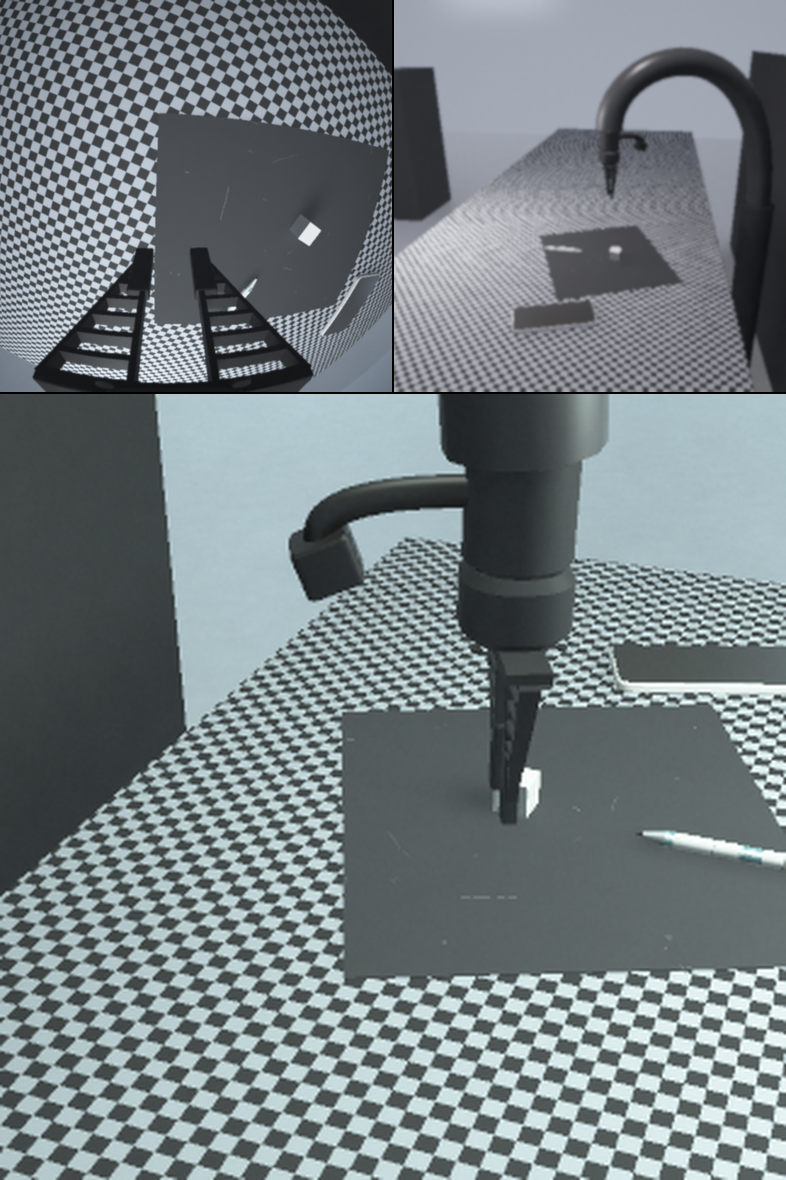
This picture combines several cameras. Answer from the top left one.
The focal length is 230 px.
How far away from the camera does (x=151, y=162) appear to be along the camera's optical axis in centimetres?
20.7

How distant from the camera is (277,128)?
0.209m

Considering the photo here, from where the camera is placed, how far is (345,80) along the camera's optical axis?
0.199m

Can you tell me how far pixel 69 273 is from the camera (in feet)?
0.780

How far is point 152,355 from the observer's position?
12.16 inches

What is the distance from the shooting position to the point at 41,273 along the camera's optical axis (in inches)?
9.21

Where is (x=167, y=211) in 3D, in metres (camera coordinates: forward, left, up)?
(0.224, 0.028, -0.015)

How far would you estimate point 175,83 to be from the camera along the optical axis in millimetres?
185

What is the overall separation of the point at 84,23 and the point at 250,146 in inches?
7.76

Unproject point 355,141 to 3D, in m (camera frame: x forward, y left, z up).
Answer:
(0.224, -0.189, 0.063)

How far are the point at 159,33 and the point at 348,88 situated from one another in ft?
0.684

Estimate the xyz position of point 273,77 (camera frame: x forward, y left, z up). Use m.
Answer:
(0.192, -0.076, 0.112)

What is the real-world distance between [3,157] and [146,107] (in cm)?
16.3

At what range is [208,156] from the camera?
0.211 metres

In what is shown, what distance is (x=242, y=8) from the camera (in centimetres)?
16.5

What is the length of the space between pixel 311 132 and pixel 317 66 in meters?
0.072

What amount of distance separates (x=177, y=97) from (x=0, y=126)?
7.31 inches

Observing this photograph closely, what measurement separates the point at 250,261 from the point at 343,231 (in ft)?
0.454
